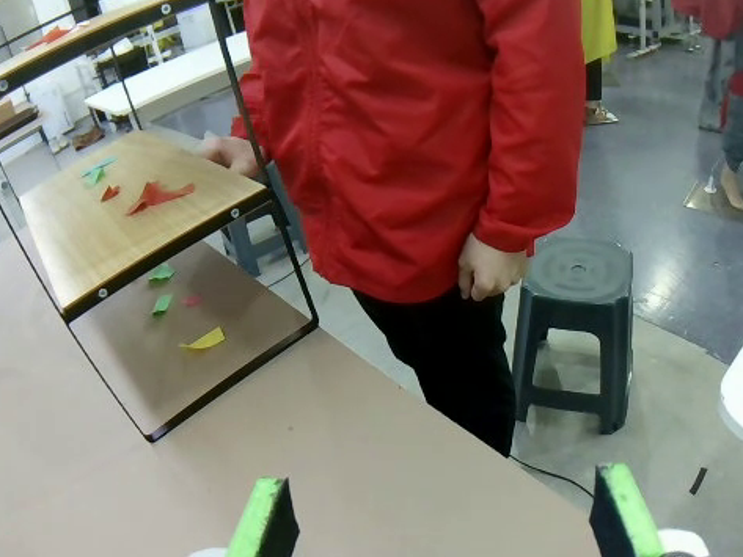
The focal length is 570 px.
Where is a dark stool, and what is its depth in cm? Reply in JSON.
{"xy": [577, 286], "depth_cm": 127.3}
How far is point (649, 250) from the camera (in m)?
2.029
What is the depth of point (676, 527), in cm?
114.8
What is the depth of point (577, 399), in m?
1.385
